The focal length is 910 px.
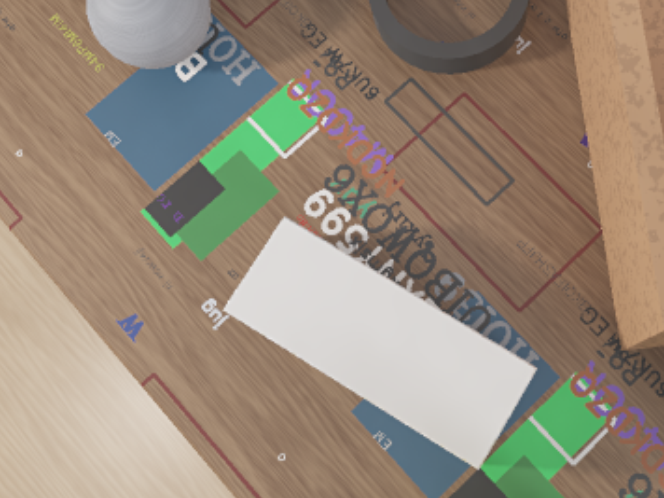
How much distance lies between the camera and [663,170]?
14.83 inches

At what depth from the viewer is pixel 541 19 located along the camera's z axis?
525 millimetres

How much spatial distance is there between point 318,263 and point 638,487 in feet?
0.677

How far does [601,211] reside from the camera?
0.489 m

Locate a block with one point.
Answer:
(381, 342)

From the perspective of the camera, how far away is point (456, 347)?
0.443 m

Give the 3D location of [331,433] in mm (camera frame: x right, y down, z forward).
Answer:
(1, 100, 501)

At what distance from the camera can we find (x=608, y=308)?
0.488m

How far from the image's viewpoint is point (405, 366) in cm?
44.5

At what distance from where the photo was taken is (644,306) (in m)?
0.401

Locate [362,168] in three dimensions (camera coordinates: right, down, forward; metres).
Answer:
(0.018, -0.046, 0.526)

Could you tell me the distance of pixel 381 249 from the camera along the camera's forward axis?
0.515 metres
